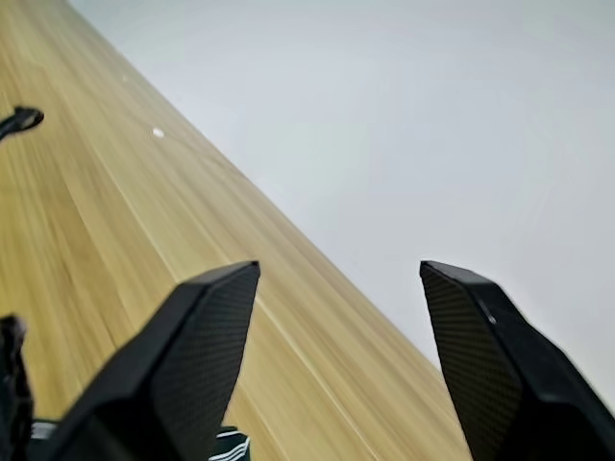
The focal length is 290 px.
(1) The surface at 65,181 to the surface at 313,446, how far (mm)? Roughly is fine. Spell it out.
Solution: four hundred thirty-eight millimetres
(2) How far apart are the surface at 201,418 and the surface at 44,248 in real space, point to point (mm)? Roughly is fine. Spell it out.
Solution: three hundred twenty-six millimetres
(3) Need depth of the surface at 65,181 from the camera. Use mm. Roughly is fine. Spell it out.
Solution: three hundred seventy-five millimetres
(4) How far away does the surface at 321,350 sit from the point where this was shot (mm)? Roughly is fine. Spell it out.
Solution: four hundred thirty-one millimetres
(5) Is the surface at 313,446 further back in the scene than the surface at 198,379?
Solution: yes
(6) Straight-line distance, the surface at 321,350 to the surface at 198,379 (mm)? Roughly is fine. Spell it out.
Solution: three hundred eighty-nine millimetres
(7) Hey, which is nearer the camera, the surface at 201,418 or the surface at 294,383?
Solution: the surface at 201,418
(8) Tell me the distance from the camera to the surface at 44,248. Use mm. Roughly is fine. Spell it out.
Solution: two hundred eighty-seven millimetres
